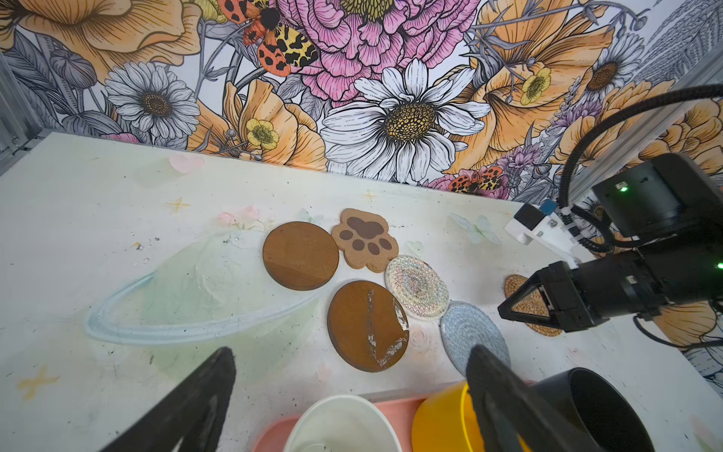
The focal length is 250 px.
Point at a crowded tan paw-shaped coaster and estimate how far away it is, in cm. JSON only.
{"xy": [362, 237], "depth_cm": 43.3}
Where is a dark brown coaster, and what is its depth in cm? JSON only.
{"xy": [367, 324], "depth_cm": 32.7}
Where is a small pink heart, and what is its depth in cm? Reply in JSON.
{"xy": [184, 164], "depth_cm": 43.1}
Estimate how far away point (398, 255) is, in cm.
43.7
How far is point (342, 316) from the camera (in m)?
0.323
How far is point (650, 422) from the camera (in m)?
0.368
